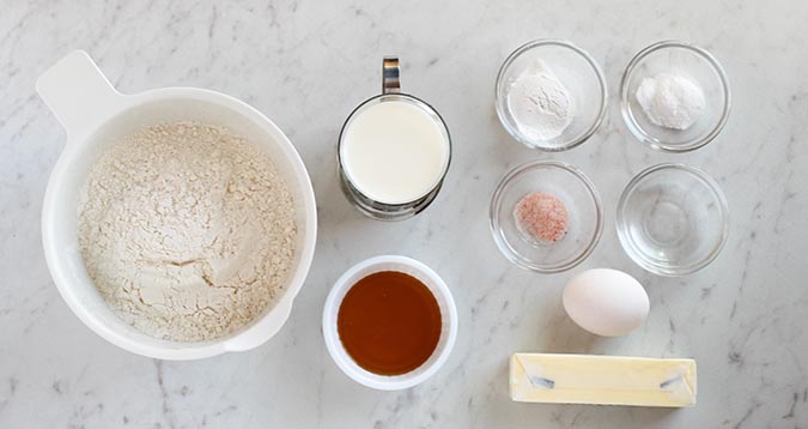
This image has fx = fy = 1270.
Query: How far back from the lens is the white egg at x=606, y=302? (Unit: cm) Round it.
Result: ~81 cm
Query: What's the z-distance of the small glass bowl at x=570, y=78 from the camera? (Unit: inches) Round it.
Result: ~33 in
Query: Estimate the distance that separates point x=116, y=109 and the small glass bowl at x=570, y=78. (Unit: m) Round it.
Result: ~0.30 m
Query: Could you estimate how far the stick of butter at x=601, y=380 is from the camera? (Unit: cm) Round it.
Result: ~82 cm
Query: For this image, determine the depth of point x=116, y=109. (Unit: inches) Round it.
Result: ~30 in
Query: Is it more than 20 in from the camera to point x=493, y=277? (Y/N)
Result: Y
